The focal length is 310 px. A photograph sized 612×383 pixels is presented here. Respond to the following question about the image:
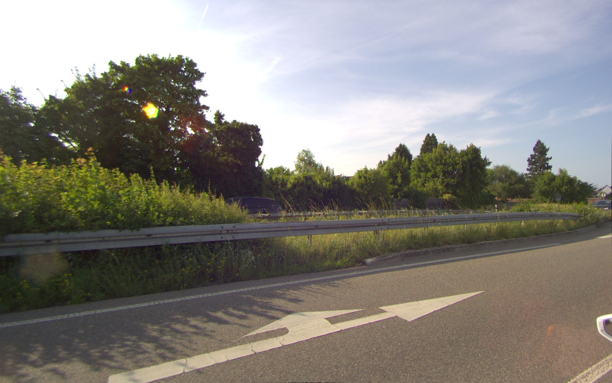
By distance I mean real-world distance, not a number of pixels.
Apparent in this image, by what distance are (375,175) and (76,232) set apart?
3029 centimetres

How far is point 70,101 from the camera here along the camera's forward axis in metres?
19.5

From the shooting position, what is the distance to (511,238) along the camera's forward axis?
978cm

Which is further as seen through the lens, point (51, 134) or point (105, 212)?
point (51, 134)

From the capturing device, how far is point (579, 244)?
30.9ft

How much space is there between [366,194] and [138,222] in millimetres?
28897

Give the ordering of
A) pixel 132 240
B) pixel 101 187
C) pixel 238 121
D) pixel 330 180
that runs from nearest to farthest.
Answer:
pixel 132 240, pixel 101 187, pixel 238 121, pixel 330 180

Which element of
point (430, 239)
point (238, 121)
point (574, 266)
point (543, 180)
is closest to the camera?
point (574, 266)

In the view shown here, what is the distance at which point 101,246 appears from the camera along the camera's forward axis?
16.4ft

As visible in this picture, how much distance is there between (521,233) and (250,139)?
2005 centimetres

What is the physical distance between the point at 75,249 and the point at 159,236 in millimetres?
1303

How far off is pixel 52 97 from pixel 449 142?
46.1m

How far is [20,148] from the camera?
61.2ft

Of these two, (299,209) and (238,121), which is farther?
(238,121)

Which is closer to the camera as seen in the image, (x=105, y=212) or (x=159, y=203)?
(x=105, y=212)

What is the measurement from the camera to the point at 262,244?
21.4ft

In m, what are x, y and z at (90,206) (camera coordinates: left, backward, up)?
(3.56, -5.13, -0.21)

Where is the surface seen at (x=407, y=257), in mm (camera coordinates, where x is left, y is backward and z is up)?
(-2228, -7082, -1387)

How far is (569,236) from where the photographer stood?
11.2m

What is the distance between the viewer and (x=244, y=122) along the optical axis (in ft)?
85.8

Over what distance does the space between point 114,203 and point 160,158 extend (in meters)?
17.6

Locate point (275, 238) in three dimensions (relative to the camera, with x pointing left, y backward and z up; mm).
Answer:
(745, -7029, -957)

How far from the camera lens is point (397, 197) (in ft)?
120
